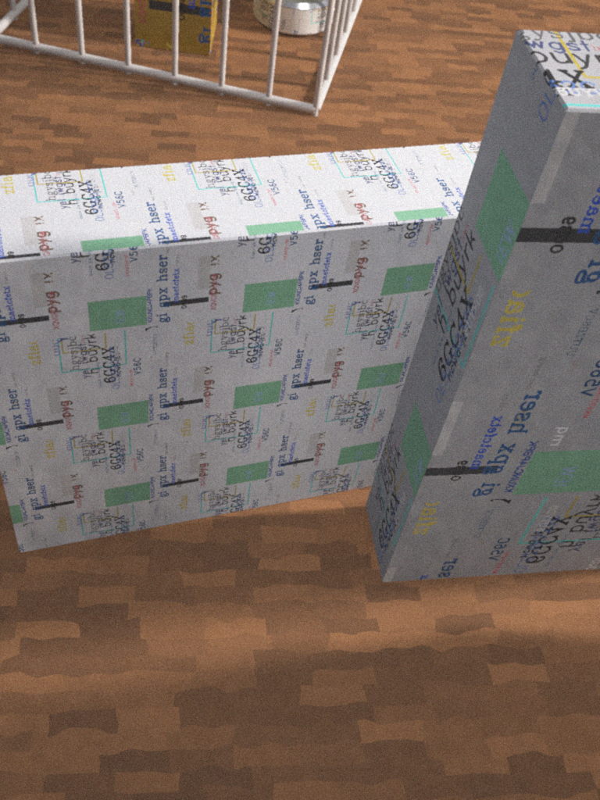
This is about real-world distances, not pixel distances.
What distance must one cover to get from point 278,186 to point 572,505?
0.730 feet

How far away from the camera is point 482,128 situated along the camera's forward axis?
2.681ft

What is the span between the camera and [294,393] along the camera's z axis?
431mm

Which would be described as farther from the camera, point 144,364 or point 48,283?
point 144,364

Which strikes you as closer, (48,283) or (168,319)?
(48,283)

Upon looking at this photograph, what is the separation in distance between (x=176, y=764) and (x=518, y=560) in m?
0.21

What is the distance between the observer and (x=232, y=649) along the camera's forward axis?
444 millimetres

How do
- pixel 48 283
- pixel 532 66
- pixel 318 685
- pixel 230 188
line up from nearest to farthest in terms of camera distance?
pixel 532 66 → pixel 48 283 → pixel 230 188 → pixel 318 685

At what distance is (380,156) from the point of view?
0.40 metres

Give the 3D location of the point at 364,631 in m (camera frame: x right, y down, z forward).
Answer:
(0.035, 0.125, 0.460)

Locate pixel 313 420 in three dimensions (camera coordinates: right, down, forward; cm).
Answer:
(0.7, 1.1, 45.4)

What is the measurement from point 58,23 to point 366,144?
13.46 inches

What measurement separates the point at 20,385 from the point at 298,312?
12.6 cm

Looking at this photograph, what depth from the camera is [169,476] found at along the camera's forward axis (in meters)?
0.45

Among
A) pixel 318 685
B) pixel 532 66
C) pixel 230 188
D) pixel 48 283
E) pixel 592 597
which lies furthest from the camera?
pixel 592 597

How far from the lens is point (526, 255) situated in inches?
12.01

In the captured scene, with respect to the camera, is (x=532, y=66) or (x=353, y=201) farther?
(x=353, y=201)

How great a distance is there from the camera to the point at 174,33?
2.507 feet

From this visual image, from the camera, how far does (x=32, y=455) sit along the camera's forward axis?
0.41m

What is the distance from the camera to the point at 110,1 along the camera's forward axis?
0.89 metres

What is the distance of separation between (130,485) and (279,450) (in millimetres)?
81

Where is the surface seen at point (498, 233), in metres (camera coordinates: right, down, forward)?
(0.073, -0.061, 0.313)

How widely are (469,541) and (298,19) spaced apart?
631 millimetres
